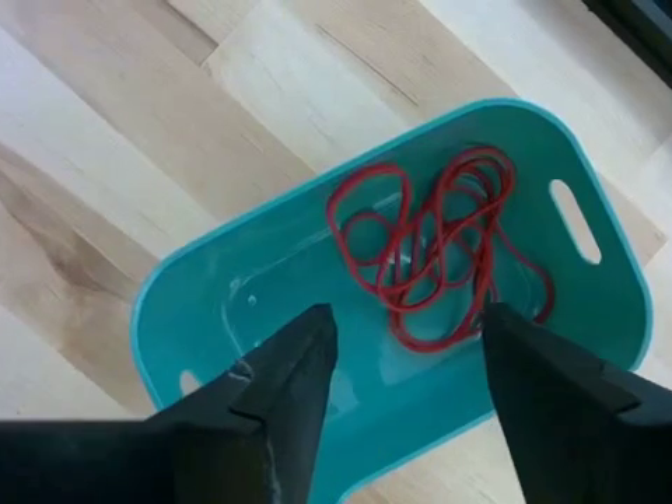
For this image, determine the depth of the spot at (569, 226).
16.2 cm.
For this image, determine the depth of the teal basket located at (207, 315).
19.1 cm.
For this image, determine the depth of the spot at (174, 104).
20.2 cm.
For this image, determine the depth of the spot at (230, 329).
20.0 cm.
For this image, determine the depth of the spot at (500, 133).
15.5 cm.
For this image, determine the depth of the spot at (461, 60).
19.9 cm.
